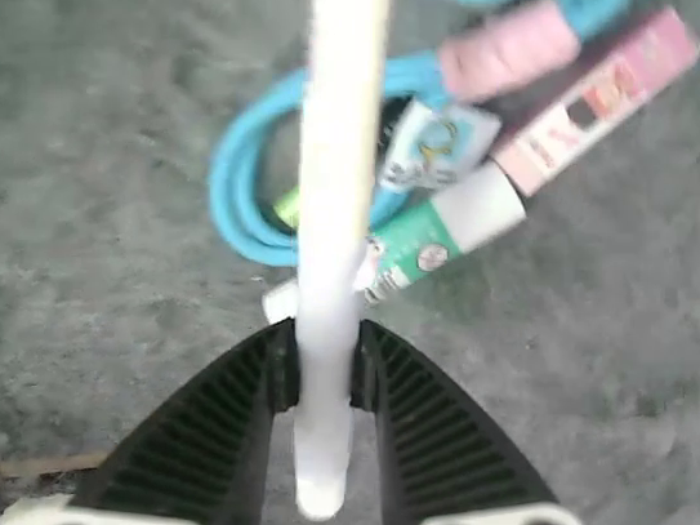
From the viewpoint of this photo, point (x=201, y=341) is 20 cm away.
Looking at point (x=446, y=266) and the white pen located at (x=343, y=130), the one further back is point (x=446, y=266).
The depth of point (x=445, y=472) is 9 cm.
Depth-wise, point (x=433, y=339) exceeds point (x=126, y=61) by 3 cm.
